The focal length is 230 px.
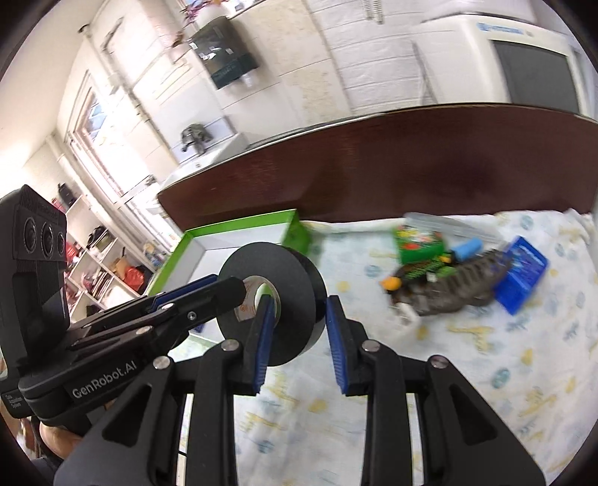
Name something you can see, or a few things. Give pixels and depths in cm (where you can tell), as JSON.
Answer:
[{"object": "green packet", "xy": [419, 242], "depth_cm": 22.9}, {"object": "green-rimmed white box", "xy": [239, 224], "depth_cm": 36.6}, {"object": "sheet", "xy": [486, 374]}, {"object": "black tape roll", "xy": [288, 268], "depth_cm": 12.6}, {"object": "blue box", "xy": [520, 272]}]

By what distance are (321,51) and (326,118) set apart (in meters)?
0.24

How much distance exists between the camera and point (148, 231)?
1855 mm

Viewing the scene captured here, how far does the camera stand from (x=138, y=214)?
1.69 meters

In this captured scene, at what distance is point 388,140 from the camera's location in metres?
0.20

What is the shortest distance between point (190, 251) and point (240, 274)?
355 millimetres

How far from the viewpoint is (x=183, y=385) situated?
0.06 meters

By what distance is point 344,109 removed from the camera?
0.64m

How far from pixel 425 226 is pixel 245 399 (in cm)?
28.8

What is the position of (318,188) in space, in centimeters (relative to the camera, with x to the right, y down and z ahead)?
(2.3, -7.1, 28.3)

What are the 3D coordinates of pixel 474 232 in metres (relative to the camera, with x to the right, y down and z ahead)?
(0.200, -0.014, 0.209)

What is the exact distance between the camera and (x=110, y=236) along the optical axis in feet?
5.21

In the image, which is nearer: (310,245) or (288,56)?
(310,245)

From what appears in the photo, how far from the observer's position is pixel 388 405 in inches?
1.93

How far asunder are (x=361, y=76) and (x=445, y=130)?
0.54 meters

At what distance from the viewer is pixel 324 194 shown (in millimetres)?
289

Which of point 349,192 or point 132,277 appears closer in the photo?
point 349,192

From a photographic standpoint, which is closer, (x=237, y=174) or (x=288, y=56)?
(x=237, y=174)
